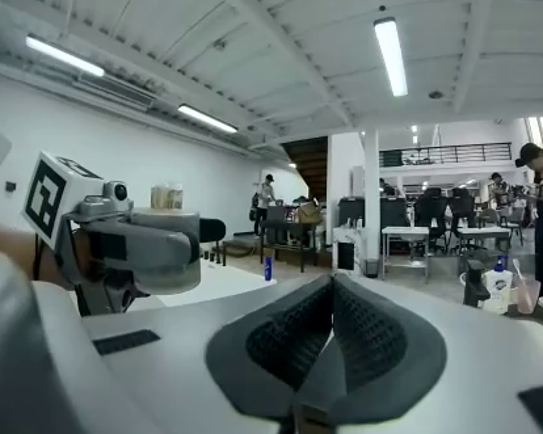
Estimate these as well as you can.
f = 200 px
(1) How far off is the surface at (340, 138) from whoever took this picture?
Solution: Somewhere near 164.4 in.
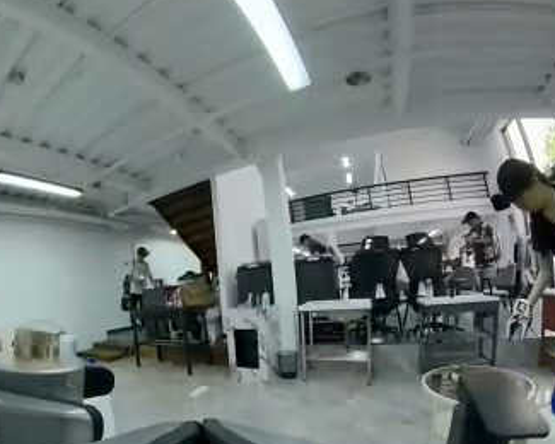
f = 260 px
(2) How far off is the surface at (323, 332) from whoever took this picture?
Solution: Somewhere near 124.9 in.
